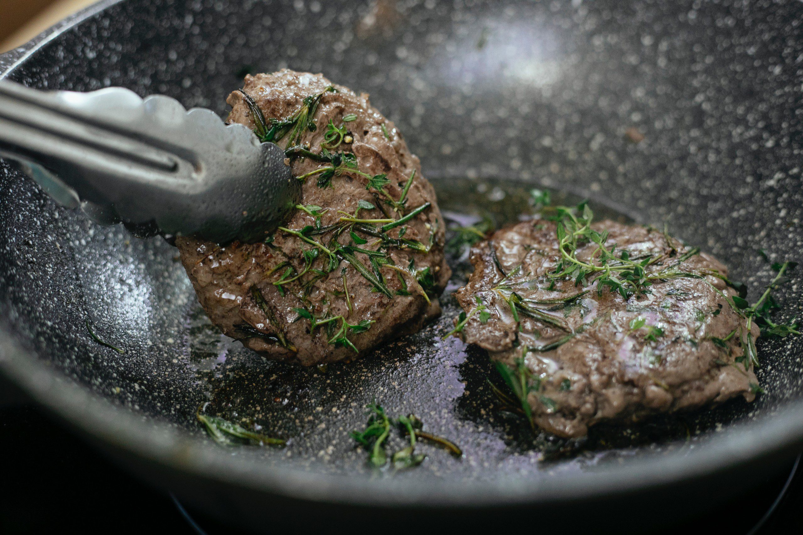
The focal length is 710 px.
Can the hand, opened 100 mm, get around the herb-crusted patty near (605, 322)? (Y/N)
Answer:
Y
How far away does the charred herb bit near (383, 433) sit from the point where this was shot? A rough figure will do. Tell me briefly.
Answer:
The charred herb bit near (383, 433) sits about 233 mm away.
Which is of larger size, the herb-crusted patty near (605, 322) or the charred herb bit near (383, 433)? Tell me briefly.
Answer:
The herb-crusted patty is bigger.
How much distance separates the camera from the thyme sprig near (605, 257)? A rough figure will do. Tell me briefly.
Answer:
Depth: 256 mm.
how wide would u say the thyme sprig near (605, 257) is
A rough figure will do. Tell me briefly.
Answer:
Something like 22 mm.
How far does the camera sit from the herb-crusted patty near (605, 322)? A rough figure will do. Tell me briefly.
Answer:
239 mm.
